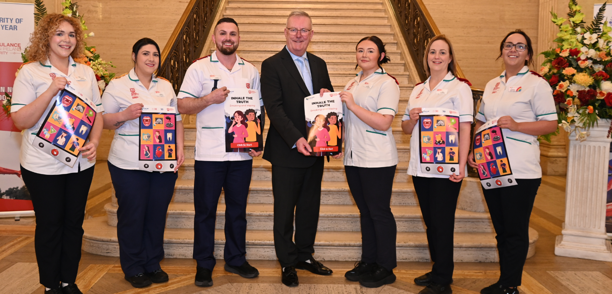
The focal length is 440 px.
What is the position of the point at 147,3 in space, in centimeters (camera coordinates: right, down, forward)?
(-319, -288, 881)

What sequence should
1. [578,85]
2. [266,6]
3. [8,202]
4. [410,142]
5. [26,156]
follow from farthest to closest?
1. [266,6]
2. [8,202]
3. [578,85]
4. [410,142]
5. [26,156]

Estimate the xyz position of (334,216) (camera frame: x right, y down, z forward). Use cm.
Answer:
(26, 63, 402)

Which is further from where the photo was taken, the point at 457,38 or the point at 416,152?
the point at 457,38

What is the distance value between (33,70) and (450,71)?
102 inches

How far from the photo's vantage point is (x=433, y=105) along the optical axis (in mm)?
2902

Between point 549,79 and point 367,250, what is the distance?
7.07 feet

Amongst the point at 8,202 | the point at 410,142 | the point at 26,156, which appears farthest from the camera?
the point at 8,202

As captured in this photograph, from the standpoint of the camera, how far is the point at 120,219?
309cm

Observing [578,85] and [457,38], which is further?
[457,38]

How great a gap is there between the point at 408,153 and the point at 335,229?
1.48 meters

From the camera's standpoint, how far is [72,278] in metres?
2.84

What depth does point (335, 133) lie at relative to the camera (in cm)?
289

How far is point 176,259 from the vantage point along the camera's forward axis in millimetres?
3709

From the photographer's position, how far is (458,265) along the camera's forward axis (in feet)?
11.9

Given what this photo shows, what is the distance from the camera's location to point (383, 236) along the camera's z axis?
120 inches

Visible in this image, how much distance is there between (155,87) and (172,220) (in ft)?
4.76

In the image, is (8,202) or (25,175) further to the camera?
(8,202)

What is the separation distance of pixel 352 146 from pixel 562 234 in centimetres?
241

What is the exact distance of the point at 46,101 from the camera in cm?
248

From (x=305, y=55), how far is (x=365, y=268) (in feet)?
5.32

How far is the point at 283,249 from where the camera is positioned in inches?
123

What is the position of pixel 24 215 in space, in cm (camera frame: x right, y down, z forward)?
(-317, 77, 495)
